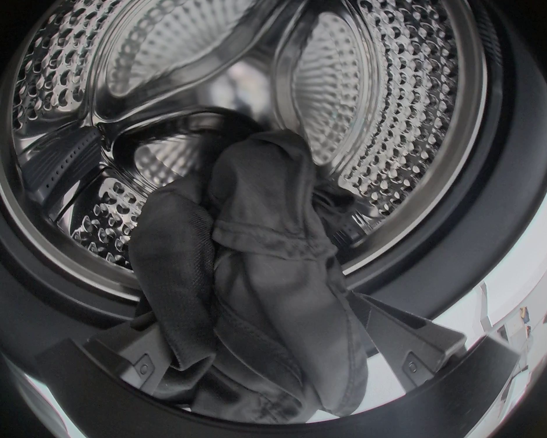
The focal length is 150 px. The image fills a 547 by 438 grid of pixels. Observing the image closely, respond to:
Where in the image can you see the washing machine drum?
(397, 94)

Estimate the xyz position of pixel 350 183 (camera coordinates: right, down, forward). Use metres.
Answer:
(0.158, -0.074, 0.288)

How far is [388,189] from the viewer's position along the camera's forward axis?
212mm

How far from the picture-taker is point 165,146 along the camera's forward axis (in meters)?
0.197

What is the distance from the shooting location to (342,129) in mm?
270

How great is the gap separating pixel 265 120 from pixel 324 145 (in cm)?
14.5

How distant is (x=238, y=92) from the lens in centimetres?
15.5

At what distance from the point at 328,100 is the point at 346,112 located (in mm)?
54

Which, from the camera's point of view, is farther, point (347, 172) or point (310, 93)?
point (347, 172)

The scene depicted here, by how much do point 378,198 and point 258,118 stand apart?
229mm

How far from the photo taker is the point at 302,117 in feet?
0.704

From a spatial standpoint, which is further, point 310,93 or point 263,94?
point 310,93

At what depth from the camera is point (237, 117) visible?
17.8 centimetres

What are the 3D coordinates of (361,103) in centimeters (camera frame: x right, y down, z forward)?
(17.4, -22.8, 22.7)

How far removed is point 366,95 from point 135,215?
0.467 meters

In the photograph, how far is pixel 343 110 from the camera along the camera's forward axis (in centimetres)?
24.3

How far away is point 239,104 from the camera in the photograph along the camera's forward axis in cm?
16.6

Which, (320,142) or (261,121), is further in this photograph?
(320,142)
